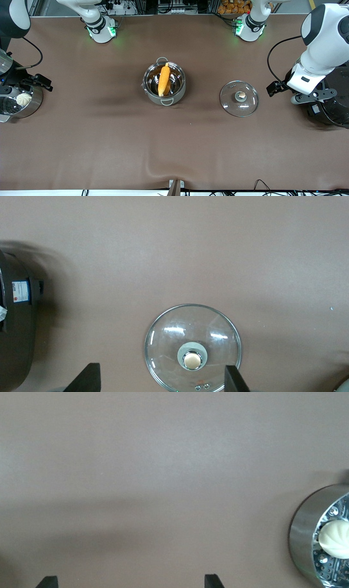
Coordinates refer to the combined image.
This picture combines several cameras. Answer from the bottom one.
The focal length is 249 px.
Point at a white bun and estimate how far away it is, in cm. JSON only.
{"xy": [335, 536], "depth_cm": 51.3}
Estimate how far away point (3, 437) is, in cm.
52.2
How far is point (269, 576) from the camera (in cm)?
54.6
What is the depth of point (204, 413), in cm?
51.5
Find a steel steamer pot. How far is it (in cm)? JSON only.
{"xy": [303, 539], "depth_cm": 49.7}
